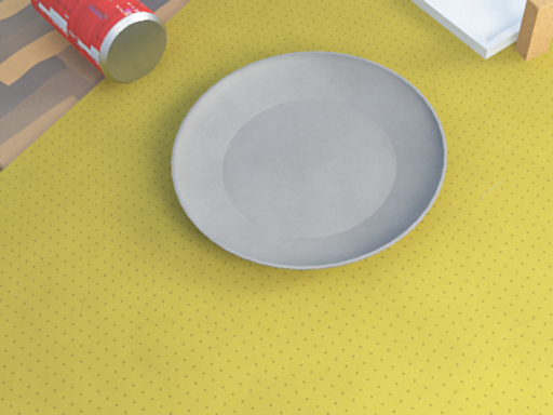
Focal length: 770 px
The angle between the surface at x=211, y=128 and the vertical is 69°.
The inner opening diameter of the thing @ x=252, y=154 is 202 mm.
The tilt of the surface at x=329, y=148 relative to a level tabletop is 0°.
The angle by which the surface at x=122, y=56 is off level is 90°.
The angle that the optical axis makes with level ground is 55°.
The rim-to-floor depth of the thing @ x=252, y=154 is 18 mm.
